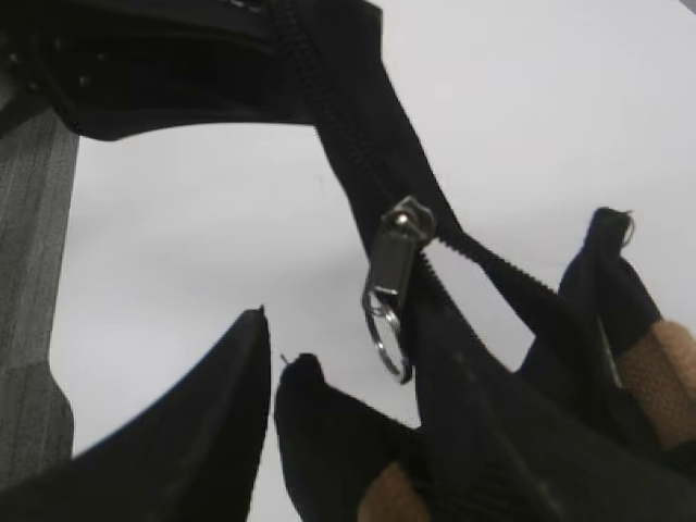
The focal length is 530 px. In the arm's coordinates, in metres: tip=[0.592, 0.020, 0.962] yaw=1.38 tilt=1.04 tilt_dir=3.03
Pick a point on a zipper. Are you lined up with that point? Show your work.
Zipper: pixel (394, 285)
Going straight down, the gripper lands at: (391, 501)
Gap right in the picture ≈ 0.013 m
Gap up in the picture ≈ 0.008 m
Picture right, in the arm's axes = (cos(yaw), sin(yaw)) = (cos(1.38), sin(1.38)) = (0.190, 0.982)
Picture up, in the arm's axes = (-sin(yaw), cos(yaw)) = (-0.982, 0.190)
Move = gap right · picture right + gap up · picture up = 0.013 · (0.190, 0.982) + 0.008 · (-0.982, 0.190) = (-0.005, 0.014) m
Goal = tip + move = (0.592, 0.020) + (-0.005, 0.014) = (0.587, 0.034) m
Distance to move = √((-0.005)² + 0.014²) = 0.015 m
Lined up (within 0.02 m)? 0.015 < 0.02, so yes
